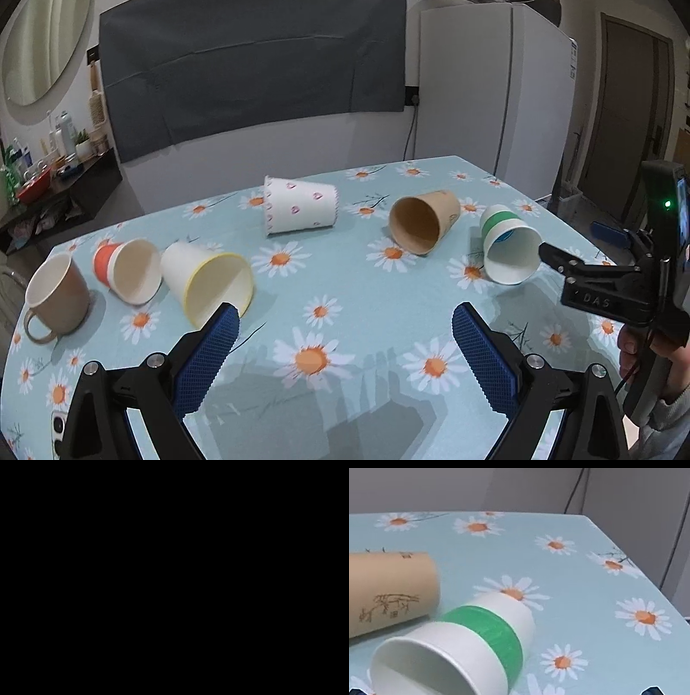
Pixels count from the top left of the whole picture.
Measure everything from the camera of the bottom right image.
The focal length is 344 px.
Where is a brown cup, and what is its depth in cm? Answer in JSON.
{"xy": [379, 595], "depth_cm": 22.7}
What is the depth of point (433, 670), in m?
0.214
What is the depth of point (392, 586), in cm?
23.4
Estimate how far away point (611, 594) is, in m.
0.343
